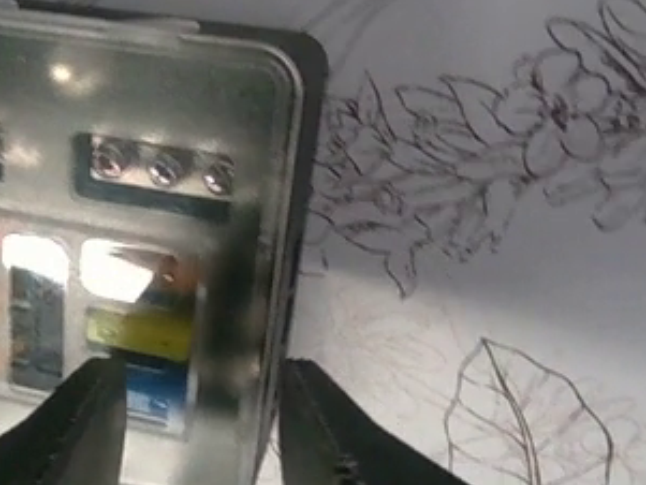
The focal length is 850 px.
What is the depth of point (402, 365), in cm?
17.8
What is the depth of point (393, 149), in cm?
16.2
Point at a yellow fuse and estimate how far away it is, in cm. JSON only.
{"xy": [149, 333], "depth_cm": 14.8}
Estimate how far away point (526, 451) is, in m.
0.18
